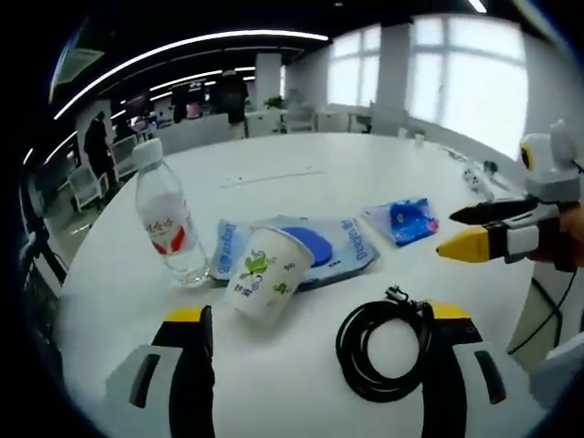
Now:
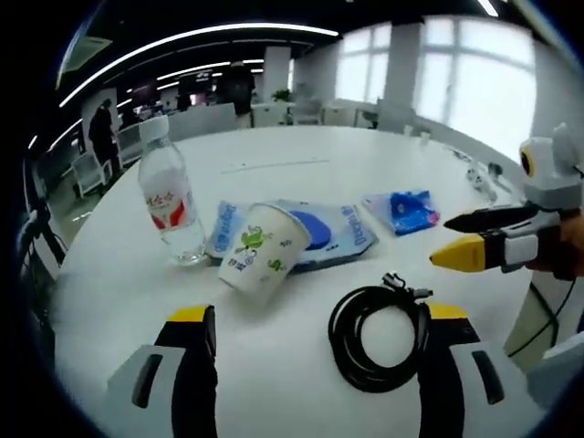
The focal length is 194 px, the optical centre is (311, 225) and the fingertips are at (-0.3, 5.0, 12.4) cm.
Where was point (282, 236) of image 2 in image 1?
[285, 260]
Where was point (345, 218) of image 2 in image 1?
[345, 232]
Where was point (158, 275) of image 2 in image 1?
[161, 298]
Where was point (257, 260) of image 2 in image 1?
[263, 285]
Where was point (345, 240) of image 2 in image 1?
[346, 255]
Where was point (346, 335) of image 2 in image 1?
[353, 351]
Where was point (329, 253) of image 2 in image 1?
[332, 269]
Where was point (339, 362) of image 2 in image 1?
[347, 376]
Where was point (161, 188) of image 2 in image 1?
[160, 215]
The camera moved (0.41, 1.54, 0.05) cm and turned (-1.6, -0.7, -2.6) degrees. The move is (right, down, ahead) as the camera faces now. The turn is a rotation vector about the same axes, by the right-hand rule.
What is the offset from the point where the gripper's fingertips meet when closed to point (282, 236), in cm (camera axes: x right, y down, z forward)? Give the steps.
In image 1: (285, 260)
Lens distortion: small
Without the rotation = (285, 260) rotated by (1.6, 0.7, 2.6) degrees = (286, 253)
Parallax in y = 253 - 236 = 17 px
Pixels from centre = 253 - 225 = 28 px
Depth = (focal length · move down - pixels from centre · move ahead) / parallax = (194 · 1.54 - 28 · 0.05) / 17 = (298.76 - 1.4) / 17 = 297.36 / 17 = 17.5 cm
Right of the camera = (x - centre x) · depth / focal length = (282 - 311) · 17.5 / 194 = -2.6 cm
Down from the camera = (y - centre y) · depth / focal length = (236 - 225) · 17.5 / 194 = 1.0 cm
From the fingertips = (right, down, depth) - fingertips = (-2.6, 1.0, 17.5) - (-0.3, 5.0, 12.4) = (-2.3, -4.0, 5.1) cm
If I closed now, would that point be between the fingertips? no
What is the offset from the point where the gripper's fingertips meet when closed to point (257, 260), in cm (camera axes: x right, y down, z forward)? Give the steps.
In image 1: (263, 285)
Lens distortion: too large to triangulate
Depth by eye ≈ 15.8 cm
Right of the camera ≈ -4.6 cm
Down from the camera ≈ 3.0 cm
From the fingertips = (right, down, depth) - fingertips = (-4.6, 3.0, 15.8) - (-0.3, 5.0, 12.4) = (-4.3, -2.0, 3.4) cm
If I closed now, would that point be between the fingertips? no
